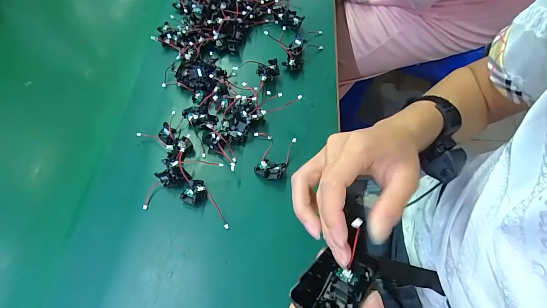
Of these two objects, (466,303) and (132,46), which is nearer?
(466,303)

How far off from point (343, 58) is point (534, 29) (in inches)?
15.50

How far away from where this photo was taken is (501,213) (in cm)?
32.5

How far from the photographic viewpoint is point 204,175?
1.233ft

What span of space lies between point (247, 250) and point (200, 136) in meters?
0.161

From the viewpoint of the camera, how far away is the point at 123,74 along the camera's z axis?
0.935m

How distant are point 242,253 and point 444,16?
59.1 cm

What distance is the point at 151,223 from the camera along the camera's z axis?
337mm

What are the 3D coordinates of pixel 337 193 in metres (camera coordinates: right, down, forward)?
(0.046, 0.028, 0.213)

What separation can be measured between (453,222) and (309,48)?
315 mm

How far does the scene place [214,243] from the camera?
328 mm

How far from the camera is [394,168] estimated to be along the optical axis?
0.238m

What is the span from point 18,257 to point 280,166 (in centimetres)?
30.8

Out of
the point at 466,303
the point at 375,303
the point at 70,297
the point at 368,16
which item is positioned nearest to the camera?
the point at 375,303

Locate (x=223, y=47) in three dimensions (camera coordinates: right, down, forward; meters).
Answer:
(-0.078, -0.166, 0.462)

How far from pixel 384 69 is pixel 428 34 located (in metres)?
0.120

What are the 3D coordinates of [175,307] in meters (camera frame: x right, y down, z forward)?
(-0.097, 0.152, 0.293)

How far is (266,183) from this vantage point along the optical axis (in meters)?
0.365

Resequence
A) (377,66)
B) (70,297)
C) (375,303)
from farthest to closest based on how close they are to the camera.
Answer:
(377,66), (70,297), (375,303)

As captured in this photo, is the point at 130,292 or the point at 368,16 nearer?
the point at 130,292

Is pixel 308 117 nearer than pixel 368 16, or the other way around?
pixel 308 117

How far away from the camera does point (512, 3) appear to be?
563 millimetres

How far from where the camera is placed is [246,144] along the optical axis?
1.276 ft
